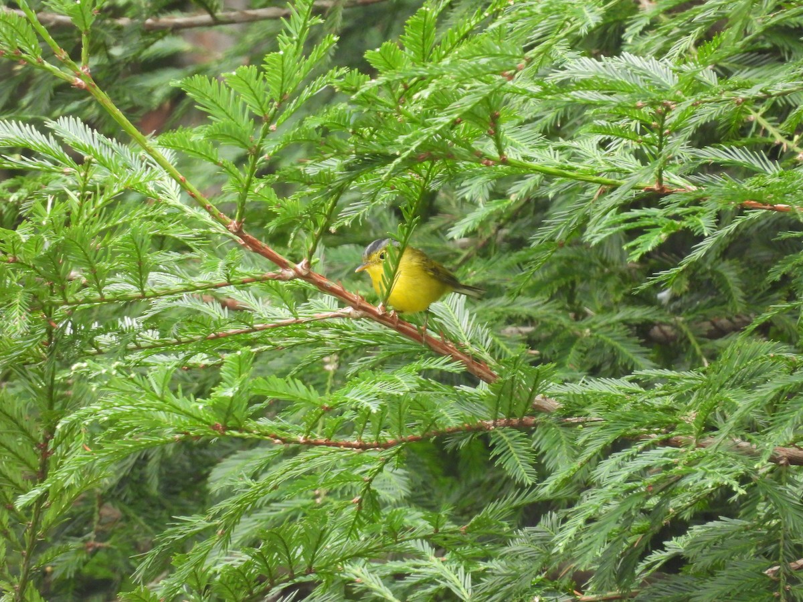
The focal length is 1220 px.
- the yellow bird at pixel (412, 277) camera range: 102cm
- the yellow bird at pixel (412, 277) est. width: 5cm
